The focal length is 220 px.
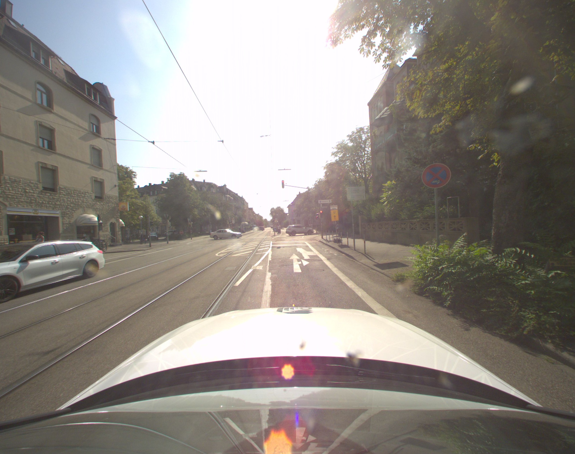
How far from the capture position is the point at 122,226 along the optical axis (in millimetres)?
26674

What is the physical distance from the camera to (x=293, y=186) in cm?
2393

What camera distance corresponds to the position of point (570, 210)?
5.20 metres

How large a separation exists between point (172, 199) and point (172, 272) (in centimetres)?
3854

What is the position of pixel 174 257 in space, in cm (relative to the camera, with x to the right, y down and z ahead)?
(-690, 182, 1262)

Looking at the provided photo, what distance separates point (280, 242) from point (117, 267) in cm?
1203

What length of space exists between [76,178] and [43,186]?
10.1 ft

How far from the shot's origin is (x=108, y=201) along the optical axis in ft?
79.5

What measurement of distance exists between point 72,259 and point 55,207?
17.0m

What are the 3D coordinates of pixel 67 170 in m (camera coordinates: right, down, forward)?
(-20.41, -5.01, 19.63)

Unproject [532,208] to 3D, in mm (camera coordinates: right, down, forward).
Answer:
(6615, -469, 5900)

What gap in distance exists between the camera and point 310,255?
436 inches

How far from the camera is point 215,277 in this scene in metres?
6.63

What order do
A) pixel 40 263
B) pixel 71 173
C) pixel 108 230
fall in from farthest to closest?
pixel 108 230, pixel 71 173, pixel 40 263

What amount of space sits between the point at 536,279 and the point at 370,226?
47.3 feet

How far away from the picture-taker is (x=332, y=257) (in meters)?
10.5

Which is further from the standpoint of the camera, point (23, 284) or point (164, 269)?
point (164, 269)

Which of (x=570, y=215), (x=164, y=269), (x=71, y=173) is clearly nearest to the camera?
(x=570, y=215)

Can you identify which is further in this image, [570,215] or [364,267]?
[364,267]

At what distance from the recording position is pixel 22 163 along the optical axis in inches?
632

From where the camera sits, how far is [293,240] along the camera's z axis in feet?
73.3

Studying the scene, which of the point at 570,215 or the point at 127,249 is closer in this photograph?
the point at 570,215

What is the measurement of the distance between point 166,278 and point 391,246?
1090 centimetres
